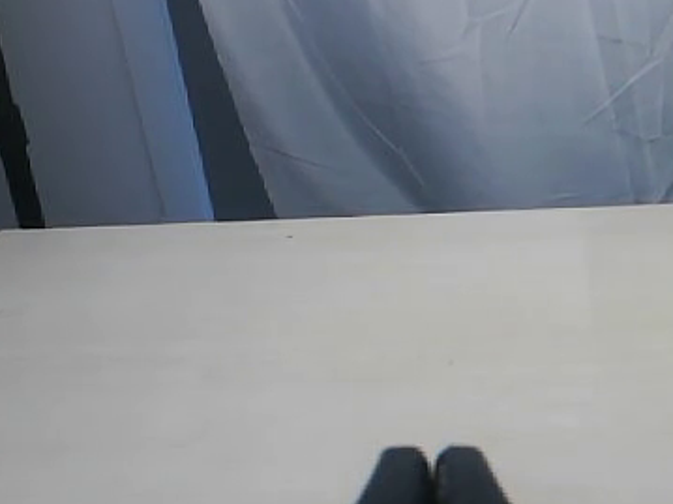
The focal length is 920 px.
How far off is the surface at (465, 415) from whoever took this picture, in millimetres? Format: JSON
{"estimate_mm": 466}
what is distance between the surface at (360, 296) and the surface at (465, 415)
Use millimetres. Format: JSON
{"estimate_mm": 150}
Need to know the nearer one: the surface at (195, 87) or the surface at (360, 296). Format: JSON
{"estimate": "surface at (360, 296)"}
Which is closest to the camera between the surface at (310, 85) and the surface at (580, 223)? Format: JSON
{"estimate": "surface at (580, 223)"}
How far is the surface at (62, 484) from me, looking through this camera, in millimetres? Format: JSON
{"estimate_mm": 465}
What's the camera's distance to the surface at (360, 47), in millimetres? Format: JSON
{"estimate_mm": 858}
